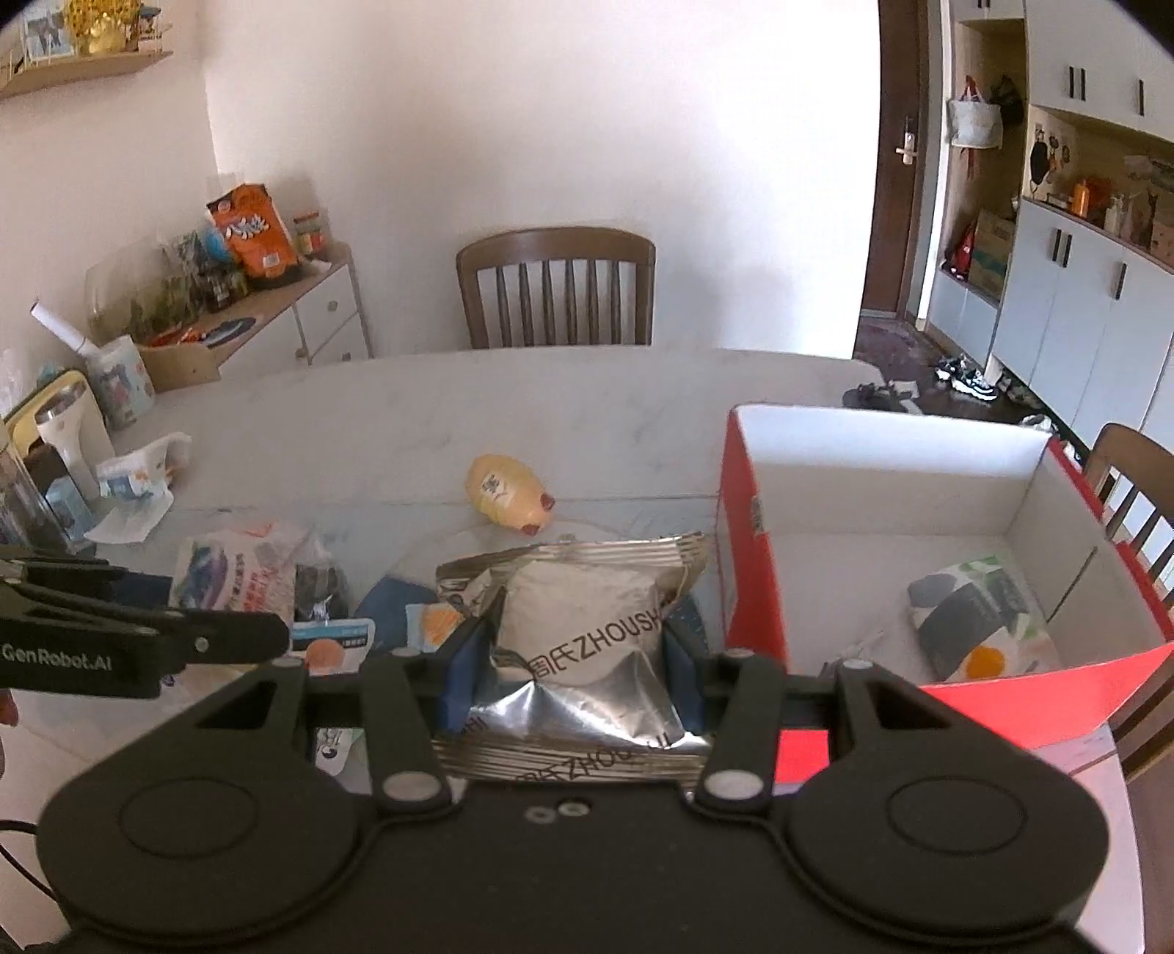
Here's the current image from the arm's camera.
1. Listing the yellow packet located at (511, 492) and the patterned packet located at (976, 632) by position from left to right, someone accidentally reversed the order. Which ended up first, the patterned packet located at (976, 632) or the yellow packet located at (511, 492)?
The patterned packet
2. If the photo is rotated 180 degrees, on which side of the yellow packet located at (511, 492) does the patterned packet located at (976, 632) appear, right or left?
Left
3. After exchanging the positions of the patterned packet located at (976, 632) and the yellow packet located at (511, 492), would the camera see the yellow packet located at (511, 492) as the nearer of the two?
Yes
